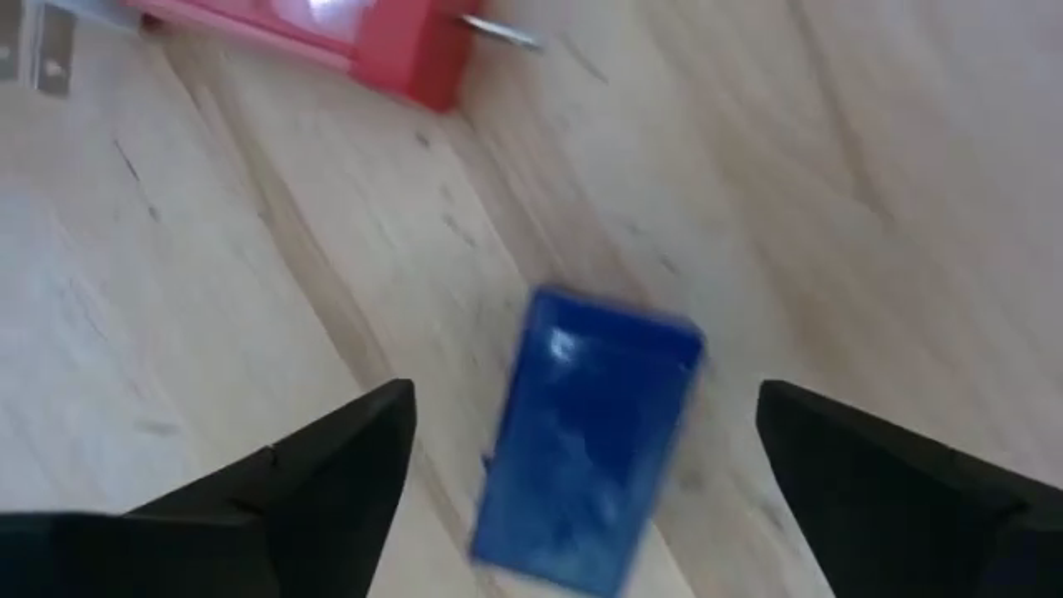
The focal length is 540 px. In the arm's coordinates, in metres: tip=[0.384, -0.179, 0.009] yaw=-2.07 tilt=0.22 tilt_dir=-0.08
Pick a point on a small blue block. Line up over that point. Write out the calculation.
Small blue block: pixel (585, 441)
Spot straight below the gripper: (585, 397)
Offset right in the image ~ -0.001 m
Offset up in the image ~ -0.009 m
Image right, in the arm's axes = (cos(yaw), sin(yaw)) = (cos(-2.07), sin(-2.07)) = (-0.479, -0.878)
Image up, in the arm's axes = (-sin(yaw), cos(yaw)) = (0.878, -0.479)
Move = offset right * image right + offset up * image up = -0.001 * (-0.479, -0.878) + (-0.009) * (0.878, -0.479) = (-0.007, 0.005) m
Target = tip + move = (0.384, -0.179) + (-0.007, 0.005) = (0.377, -0.174) m
Length of the move = sqrt((-0.007)**2 + 0.005**2) = 0.009 m
Already lined up (within 0.02 m)? 0.009 < 0.02, so yes
